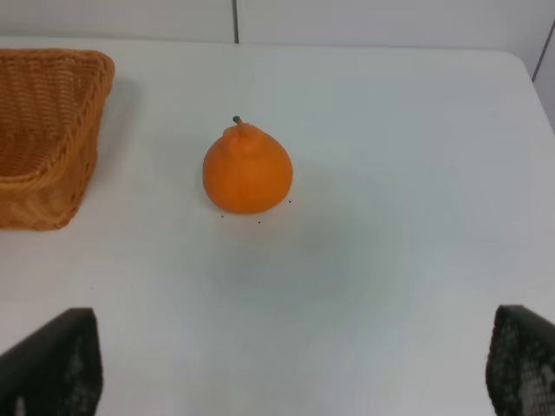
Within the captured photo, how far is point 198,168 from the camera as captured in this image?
1.802 ft

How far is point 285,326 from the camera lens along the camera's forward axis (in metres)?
0.425

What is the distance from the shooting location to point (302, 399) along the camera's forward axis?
1.263 ft

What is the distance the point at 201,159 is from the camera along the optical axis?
0.560 m

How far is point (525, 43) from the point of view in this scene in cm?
70.0

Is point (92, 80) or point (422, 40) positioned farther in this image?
point (422, 40)

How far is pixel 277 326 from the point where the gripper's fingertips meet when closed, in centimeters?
31.2

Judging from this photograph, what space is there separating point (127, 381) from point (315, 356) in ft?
0.466

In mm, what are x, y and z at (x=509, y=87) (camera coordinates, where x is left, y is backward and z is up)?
(-276, -640, 146)

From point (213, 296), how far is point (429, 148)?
0.283 meters

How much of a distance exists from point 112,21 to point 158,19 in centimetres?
6.3

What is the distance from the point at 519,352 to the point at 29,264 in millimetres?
452

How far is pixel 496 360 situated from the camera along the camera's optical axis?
4.64 inches

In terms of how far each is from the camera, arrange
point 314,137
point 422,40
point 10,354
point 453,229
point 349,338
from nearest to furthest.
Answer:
1. point 10,354
2. point 349,338
3. point 453,229
4. point 314,137
5. point 422,40

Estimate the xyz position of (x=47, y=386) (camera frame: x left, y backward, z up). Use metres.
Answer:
(0.041, -0.094, -0.032)

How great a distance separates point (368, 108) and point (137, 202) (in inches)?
11.16

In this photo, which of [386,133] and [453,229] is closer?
[453,229]

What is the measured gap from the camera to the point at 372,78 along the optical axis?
65.8 cm

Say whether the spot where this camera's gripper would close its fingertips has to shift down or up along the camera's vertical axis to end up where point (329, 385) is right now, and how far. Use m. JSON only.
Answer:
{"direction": "down", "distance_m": 0.100}

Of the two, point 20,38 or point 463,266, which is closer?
point 463,266

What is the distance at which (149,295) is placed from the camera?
17.58 inches

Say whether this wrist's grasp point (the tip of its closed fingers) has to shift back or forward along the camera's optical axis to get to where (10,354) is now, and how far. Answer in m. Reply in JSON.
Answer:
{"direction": "back", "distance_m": 0.026}

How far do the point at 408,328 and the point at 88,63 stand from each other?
15.31 inches

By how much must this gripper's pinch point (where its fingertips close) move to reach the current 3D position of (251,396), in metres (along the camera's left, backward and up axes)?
(0.022, -0.267, -0.107)

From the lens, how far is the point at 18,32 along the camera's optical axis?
73.5cm

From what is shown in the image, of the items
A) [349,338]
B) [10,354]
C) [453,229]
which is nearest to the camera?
[10,354]

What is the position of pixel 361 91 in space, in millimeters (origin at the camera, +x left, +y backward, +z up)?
(-99, -639, 142)
